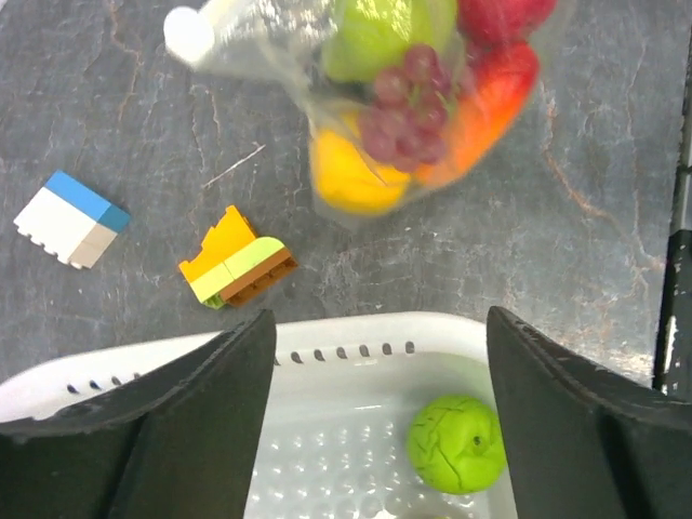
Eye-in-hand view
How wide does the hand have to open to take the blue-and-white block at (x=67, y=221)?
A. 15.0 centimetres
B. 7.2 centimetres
B.
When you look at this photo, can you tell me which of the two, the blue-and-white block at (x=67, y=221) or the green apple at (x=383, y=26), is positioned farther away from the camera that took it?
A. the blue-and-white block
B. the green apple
A.
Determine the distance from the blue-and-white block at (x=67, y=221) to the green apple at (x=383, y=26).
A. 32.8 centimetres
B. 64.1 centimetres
A.
